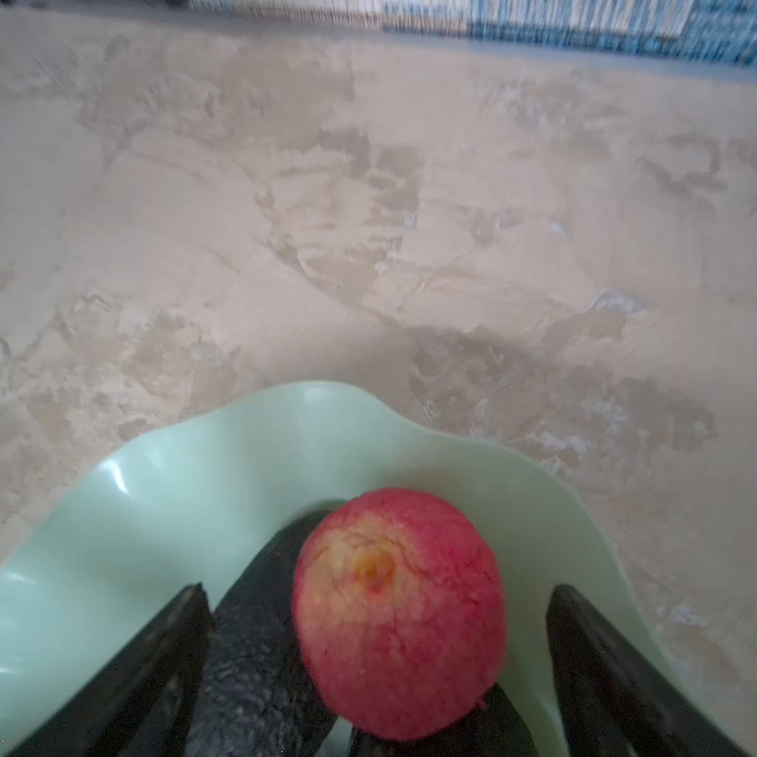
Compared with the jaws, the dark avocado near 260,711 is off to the left.
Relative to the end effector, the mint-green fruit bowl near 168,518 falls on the left.
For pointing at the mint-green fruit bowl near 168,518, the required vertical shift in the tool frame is down.
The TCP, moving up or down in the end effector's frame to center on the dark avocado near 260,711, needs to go 0.052 meters down.
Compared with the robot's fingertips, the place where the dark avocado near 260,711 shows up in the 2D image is lower.
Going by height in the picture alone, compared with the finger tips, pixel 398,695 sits lower.
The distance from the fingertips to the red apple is 0.007 meters.
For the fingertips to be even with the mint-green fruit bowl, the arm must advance 0.059 meters.
